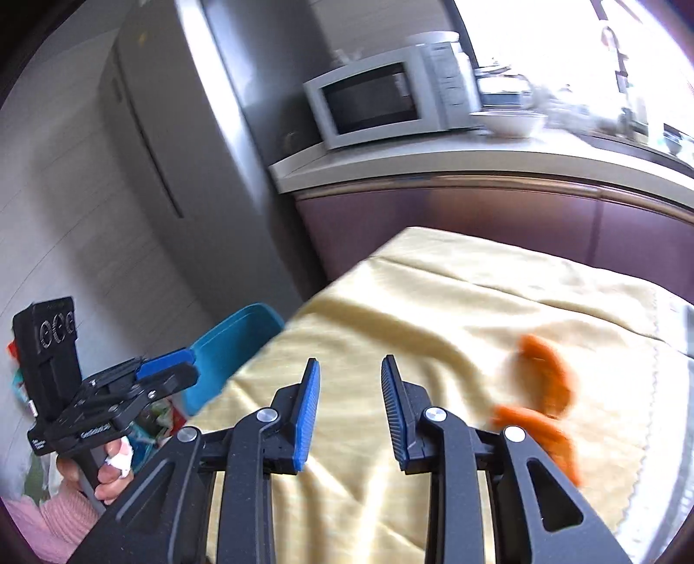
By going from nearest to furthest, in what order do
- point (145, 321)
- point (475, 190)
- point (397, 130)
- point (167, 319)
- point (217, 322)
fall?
1. point (475, 190)
2. point (397, 130)
3. point (145, 321)
4. point (167, 319)
5. point (217, 322)

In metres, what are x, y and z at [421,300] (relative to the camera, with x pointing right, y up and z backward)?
(0.075, 0.000, -0.266)

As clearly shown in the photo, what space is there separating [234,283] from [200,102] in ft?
2.31

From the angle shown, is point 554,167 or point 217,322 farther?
point 217,322

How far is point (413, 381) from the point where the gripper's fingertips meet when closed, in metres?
0.10

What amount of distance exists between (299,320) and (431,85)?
61.8cm

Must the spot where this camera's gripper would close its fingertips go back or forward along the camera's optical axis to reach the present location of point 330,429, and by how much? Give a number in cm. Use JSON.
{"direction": "forward", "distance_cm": 6.3}

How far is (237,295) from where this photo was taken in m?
1.05

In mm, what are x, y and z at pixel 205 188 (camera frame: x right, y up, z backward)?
(-437, 343, -678)

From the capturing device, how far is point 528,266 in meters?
0.25

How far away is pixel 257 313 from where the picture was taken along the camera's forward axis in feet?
1.54

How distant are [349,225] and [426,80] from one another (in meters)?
0.43

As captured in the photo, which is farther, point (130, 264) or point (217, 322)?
point (217, 322)

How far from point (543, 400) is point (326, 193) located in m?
0.61

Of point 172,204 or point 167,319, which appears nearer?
point 172,204

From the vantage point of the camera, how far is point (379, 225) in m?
0.61

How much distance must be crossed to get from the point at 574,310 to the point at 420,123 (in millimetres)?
583

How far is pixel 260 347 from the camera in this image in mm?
503

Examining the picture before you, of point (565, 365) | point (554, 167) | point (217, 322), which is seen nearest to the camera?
point (565, 365)

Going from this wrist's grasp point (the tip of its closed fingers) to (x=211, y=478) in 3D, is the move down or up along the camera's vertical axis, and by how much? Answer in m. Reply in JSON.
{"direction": "down", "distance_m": 0.018}

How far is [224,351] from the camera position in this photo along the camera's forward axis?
0.47 m

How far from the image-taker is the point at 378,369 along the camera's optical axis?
223 mm

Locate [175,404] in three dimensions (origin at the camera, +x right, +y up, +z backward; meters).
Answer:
(-1.015, -0.606, -1.229)

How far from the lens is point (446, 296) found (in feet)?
0.85

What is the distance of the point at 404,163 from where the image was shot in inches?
18.69

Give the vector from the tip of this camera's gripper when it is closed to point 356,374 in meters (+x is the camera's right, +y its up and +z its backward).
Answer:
(0.006, -0.028, -0.097)

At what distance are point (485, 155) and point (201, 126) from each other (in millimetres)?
675
